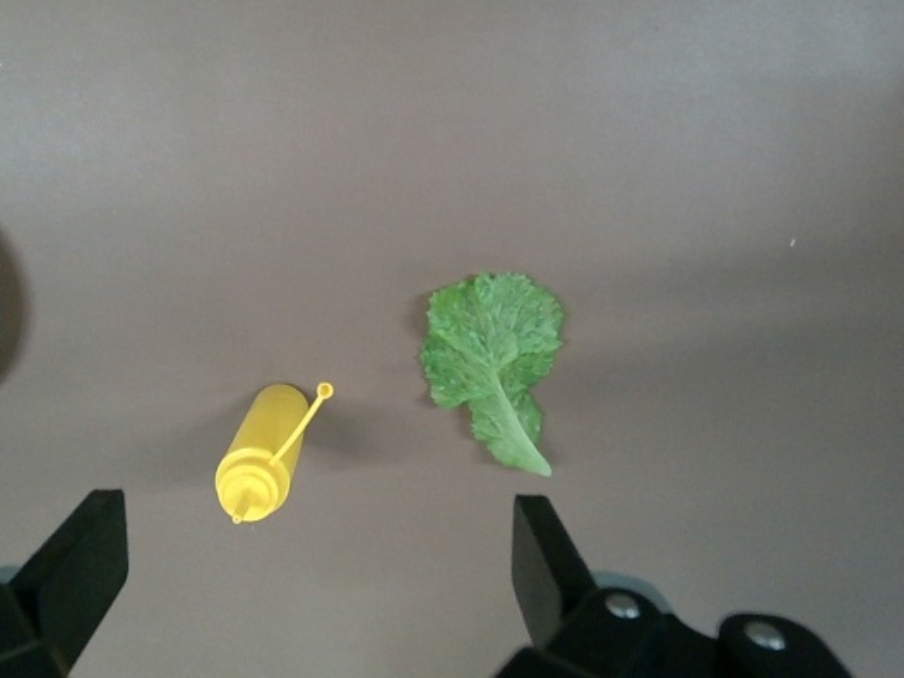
Query: If this picture were rotated 180 degrees, would the yellow squeeze bottle at [255, 471] end up to the left or right of the green lettuce leaf at [492, 344]?
Result: Right.
Query: So that the arms' paths don't cross, which object should the right-hand arm in the image handle, the green lettuce leaf at [492, 344] or the yellow squeeze bottle at [255, 471]?
Result: The green lettuce leaf.
